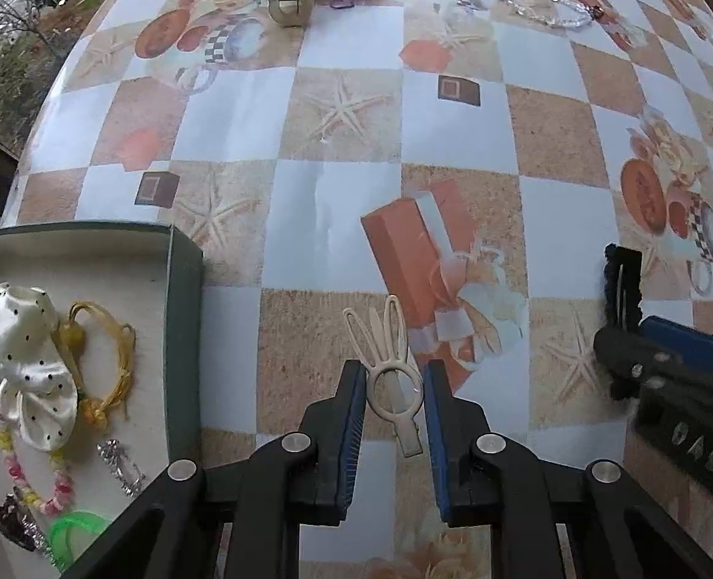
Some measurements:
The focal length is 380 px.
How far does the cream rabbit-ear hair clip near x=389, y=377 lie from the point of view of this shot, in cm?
16.4 cm
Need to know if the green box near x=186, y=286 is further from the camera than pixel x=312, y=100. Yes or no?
no
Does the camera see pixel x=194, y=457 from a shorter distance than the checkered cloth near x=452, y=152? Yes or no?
yes
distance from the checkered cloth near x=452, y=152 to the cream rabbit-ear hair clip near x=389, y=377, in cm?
11.8 cm
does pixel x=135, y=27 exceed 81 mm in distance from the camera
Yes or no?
yes
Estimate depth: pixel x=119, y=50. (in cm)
19.5 cm
